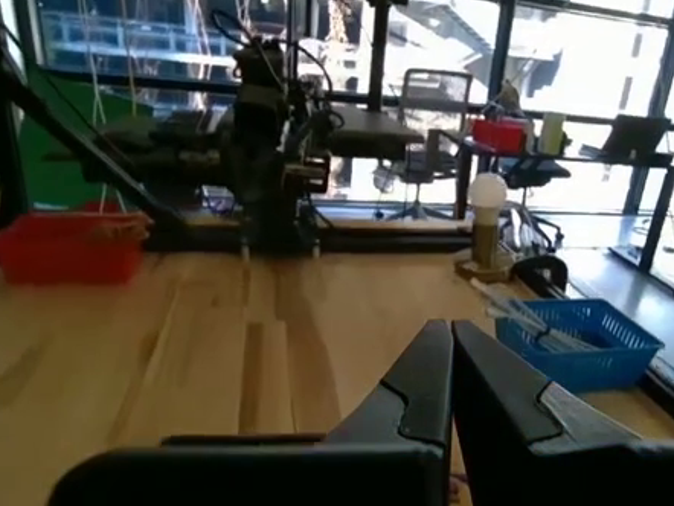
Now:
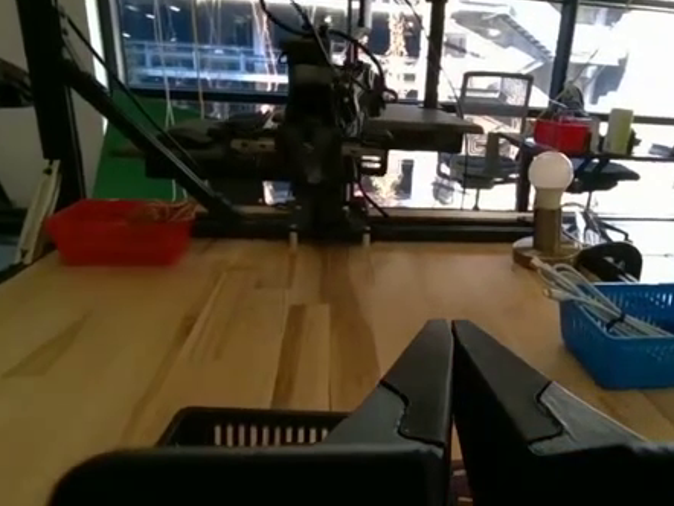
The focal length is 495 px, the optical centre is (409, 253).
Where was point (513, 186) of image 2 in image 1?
[452, 182]
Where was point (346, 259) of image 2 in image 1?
[298, 273]
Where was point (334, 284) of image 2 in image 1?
[288, 300]
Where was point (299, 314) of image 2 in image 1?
[257, 333]
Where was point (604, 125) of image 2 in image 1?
[539, 124]
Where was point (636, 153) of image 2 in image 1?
[567, 153]
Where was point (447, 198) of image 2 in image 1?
[388, 187]
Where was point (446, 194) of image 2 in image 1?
[386, 183]
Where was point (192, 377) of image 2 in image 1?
[160, 400]
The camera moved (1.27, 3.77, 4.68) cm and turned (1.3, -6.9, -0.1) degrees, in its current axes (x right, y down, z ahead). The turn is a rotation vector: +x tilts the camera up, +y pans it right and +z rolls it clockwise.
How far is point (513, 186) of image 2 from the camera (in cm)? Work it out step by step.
Same point in image 1: (452, 182)
Lens distortion: small
Without the rotation = (452, 182) rotated by (-1.3, 6.9, 0.1) degrees = (513, 192)
Disparity in y = 192 − 186 = 6 px, too small to triangulate
Depth ≈ 339.7 cm
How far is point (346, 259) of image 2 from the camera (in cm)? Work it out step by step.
Same point in image 1: (298, 273)
Lens distortion: small
Without the rotation = (298, 273) rotated by (-1.3, 6.9, 0.1) degrees = (359, 284)
Disparity in y = 284 − 259 = 25 px
Pixels from centre = 284 − 253 = 31 px
Depth = (focal length × move down − pixels from centre × move ahead) ÷ disparity = (495 × 3.77 − 31 × 4.68) ÷ 25 = (1866.15 − 145.08) ÷ 25 = 1721.07 ÷ 25 = 68.8 cm
